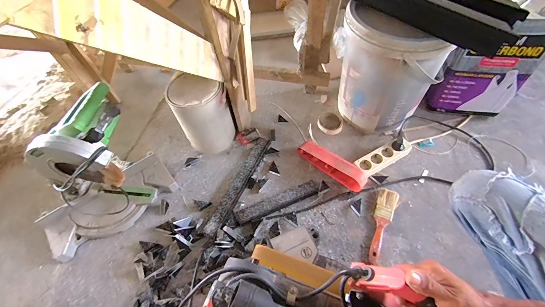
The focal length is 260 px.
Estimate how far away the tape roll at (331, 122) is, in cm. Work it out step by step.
Edges: (316, 123), (343, 123)
True span parallel to the image plane ≈ 9.6 cm
Apparent span = 343 − 316 = 27 px
Distance = focal length × true span ÷ apparent span = 260 × 9.6 ÷ 27 = 92.4 cm
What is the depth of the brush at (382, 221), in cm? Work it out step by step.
Edges: (387, 188), (376, 264)
True span parallel to the image plane ≈ 21.7 cm
Apparent span = √((387 − 376)² + (264 − 188)²) = 77 px
Distance = focal length × true span ÷ apparent span = 260 × 21.7 ÷ 77 = 73.3 cm
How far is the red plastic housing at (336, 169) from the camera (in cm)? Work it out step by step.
Edges: (301, 144), (364, 185)
True span parallel to the image plane ≈ 24.0 cm
Apparent span = √((364 − 301)² + (185 − 144)²) = 75 px
Distance = focal length × true span ÷ apparent span = 260 × 24.0 ÷ 75 = 83.2 cm
